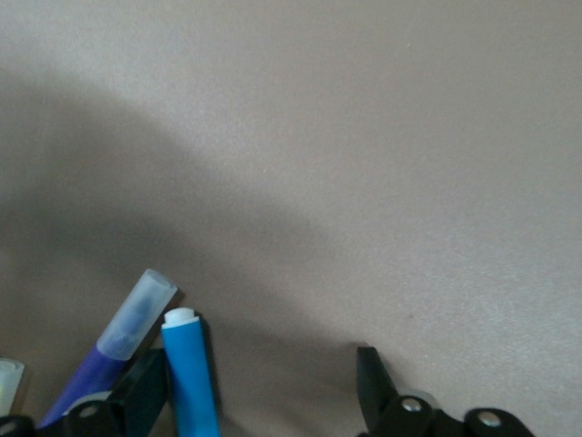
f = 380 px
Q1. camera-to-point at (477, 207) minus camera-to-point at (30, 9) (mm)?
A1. -32 mm.

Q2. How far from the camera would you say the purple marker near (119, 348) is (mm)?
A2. 145 mm.

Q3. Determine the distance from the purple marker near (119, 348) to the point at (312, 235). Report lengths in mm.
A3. 88 mm.

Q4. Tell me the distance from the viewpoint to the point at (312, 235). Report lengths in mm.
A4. 154 mm.

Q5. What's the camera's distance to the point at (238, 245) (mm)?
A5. 156 mm.

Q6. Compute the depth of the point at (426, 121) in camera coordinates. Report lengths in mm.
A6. 156 mm.

